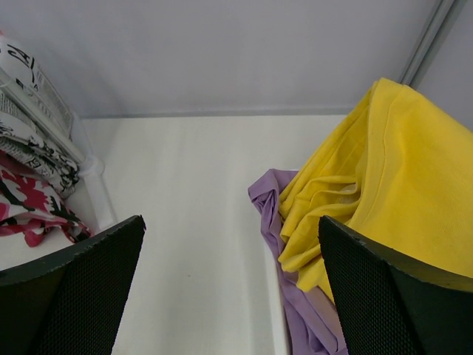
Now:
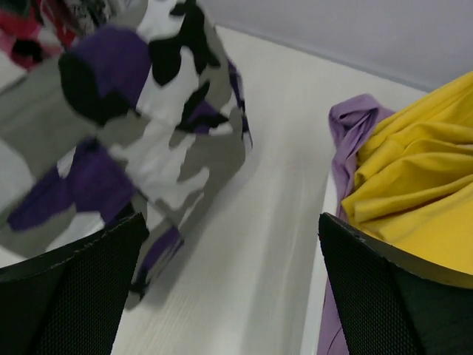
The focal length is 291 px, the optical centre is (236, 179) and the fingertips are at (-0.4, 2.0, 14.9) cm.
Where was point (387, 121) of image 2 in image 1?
[290, 186]
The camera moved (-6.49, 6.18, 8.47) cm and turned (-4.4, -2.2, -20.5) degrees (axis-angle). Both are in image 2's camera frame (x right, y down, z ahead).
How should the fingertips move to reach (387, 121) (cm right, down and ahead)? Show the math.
In image 1: (290, 186)
Lens distortion: small
Corrected for the turn = (290, 186) rotated by (4.4, 2.2, 20.5) degrees = (299, 185)
Disparity in x = 299 − 387 = -88 px
Pixels from centre = 299 − 236 = 63 px
Depth = (focal length × move right − pixels from centre × move ahead) ÷ disparity = (291 × (-6.49) − 63 × 8.47) ÷ (-88) = (-1888.59 − 533.61) ÷ (-88) = -2422.2 ÷ (-88) = 27.5 cm
Right of the camera ≈ 14.5 cm
Down from the camera ≈ -5.6 cm
Offset = (right, down, depth) − fingertips = (14.5, -5.6, 27.5) − (-0.4, 2.0, 14.9) = (14.9, -7.6, 12.6) cm
Is that point where the fingertips would close? no
